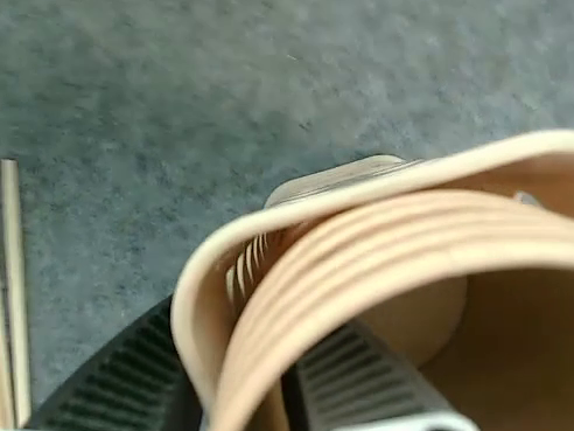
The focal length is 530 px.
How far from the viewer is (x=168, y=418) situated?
0.087m

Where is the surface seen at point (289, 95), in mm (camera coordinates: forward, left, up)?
(235, -1, 54)

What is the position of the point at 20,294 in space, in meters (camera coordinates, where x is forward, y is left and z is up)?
(0.237, 0.122, -0.036)

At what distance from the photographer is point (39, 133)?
0.238 metres

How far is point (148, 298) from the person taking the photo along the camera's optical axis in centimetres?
23.8

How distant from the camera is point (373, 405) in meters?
0.085

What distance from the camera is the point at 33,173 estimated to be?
238 millimetres

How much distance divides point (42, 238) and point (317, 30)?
0.514 ft

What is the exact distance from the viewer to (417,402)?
3.35 inches

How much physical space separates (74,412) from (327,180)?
166 millimetres

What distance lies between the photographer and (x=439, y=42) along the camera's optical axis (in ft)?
0.760

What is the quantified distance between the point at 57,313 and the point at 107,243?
40 mm

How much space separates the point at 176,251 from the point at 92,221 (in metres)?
0.041

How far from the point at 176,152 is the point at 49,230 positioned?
0.227 ft

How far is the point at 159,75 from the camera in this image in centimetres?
23.7

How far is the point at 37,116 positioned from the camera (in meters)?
0.238

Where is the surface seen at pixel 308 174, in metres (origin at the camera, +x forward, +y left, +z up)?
(0.234, -0.010, 0.018)

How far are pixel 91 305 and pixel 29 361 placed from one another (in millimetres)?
39
